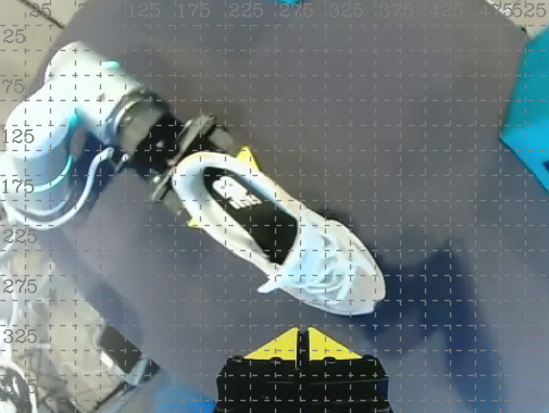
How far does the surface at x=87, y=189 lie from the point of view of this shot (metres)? 0.369 m
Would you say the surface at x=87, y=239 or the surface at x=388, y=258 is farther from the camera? The surface at x=87, y=239
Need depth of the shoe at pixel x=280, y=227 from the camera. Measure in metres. 0.327 m
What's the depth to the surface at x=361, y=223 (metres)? 0.359 m
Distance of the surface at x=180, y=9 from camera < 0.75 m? Yes
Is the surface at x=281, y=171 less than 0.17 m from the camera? No
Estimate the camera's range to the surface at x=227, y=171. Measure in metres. 0.326 m
